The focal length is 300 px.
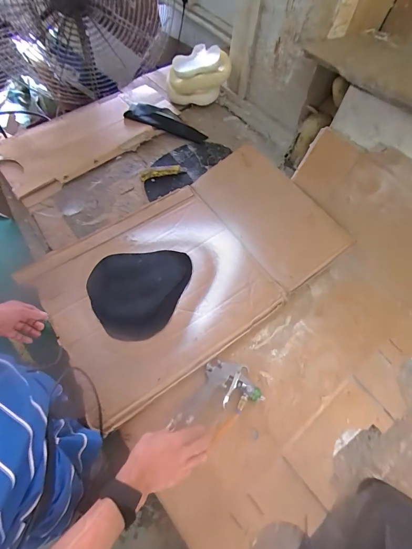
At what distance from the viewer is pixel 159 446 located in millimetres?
502

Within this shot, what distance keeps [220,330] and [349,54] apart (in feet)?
2.607

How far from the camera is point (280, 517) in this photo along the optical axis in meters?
0.564

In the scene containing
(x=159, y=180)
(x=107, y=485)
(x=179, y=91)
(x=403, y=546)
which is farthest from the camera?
(x=179, y=91)

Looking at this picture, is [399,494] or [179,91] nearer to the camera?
[399,494]

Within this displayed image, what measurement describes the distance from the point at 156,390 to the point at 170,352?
0.087 metres

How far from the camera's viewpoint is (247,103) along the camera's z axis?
1077 mm

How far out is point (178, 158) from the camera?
3.331ft

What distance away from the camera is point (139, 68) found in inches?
52.54

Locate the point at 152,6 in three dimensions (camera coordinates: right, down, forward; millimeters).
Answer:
(-208, -1036, 1143)

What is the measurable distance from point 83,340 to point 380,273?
2.606 ft

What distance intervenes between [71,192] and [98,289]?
35.5cm

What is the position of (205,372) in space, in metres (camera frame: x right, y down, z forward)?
(-0.001, 0.225, 0.676)

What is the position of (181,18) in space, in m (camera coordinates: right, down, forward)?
(-0.128, -1.339, 1.550)

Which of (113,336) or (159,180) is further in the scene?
(159,180)

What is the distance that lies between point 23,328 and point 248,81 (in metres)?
1.006

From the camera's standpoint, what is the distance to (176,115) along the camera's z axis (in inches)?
41.00

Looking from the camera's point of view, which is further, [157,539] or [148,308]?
[157,539]

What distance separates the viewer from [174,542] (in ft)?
3.781

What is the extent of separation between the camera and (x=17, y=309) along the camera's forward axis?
2.099 feet

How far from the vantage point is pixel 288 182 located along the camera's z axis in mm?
894

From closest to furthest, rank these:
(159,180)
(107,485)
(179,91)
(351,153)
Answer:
(107,485), (351,153), (159,180), (179,91)

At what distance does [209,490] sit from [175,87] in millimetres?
1267
